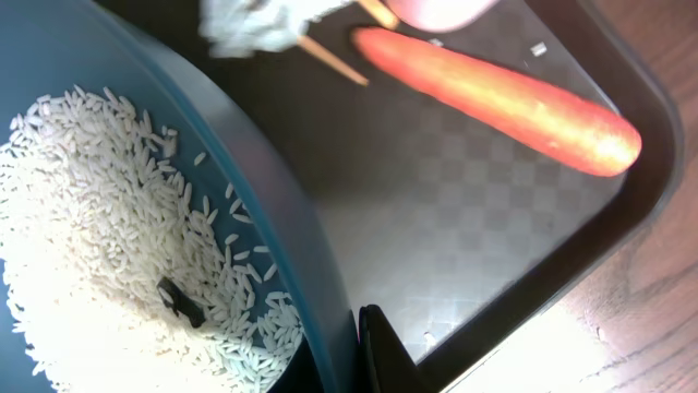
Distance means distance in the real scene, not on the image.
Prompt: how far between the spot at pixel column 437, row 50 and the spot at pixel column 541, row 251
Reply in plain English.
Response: Straight-line distance, the spot at pixel column 437, row 50 to the spot at pixel column 541, row 251: 115 millimetres.

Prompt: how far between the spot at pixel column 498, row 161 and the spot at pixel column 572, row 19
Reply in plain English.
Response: Straight-line distance, the spot at pixel column 498, row 161 to the spot at pixel column 572, row 19: 78 millimetres.

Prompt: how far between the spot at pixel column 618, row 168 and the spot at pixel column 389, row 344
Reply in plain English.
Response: Straight-line distance, the spot at pixel column 618, row 168 to the spot at pixel column 389, row 344: 150 millimetres.

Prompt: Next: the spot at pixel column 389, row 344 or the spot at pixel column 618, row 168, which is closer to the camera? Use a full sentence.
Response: Looking at the spot at pixel column 389, row 344 and the spot at pixel column 618, row 168, the camera sits closer to the spot at pixel column 389, row 344.

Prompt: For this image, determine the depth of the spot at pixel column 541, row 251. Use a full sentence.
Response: From the viewpoint of this photo, the spot at pixel column 541, row 251 is 185 millimetres away.

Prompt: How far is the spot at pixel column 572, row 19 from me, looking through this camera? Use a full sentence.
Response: Looking through the camera, the spot at pixel column 572, row 19 is about 175 millimetres away.

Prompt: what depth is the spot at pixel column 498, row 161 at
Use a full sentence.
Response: The camera is separated from the spot at pixel column 498, row 161 by 181 millimetres.

